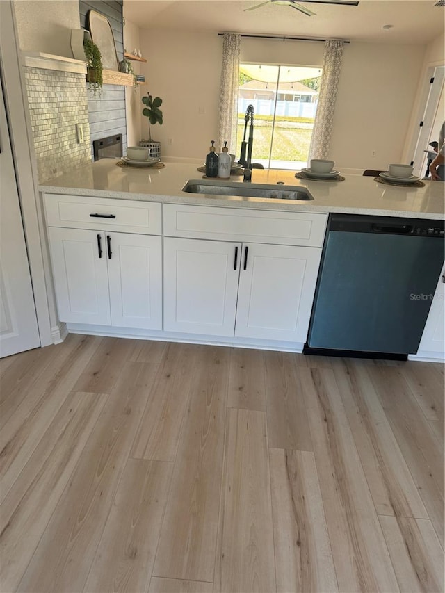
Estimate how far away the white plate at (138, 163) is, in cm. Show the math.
Endpoints: (119, 161), (162, 163)
Physical size ~ 29.2 cm
Apparent size = sqrt((162 - 119)**2 + (163 - 161)**2) = 43 px
Focal length ~ 390 px
Distance = focal length * physical size / apparent size = 390 * 29.2 / 43 = 264.8 cm
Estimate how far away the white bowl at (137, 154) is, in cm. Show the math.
Endpoints: (126, 153), (149, 153)
Physical size ~ 15.7 cm
Apparent size = 149 - 126 = 23 px
Distance = focal length * physical size / apparent size = 390 * 15.7 / 23 = 266.2 cm
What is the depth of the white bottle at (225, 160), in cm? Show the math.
Endpoints: (225, 141), (224, 179)
Physical size ~ 23.9 cm
Apparent size = sqrt((225 - 224)**2 + (179 - 141)**2) = 38 px
Distance = focal length * physical size / apparent size = 390 * 23.9 / 38 = 245.3 cm
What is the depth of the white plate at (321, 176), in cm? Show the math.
Endpoints: (299, 173), (340, 175)
Physical size ~ 27.5 cm
Apparent size = sqrt((340 - 299)**2 + (175 - 173)**2) = 41 px
Distance = focal length * physical size / apparent size = 390 * 27.5 / 41 = 261.6 cm
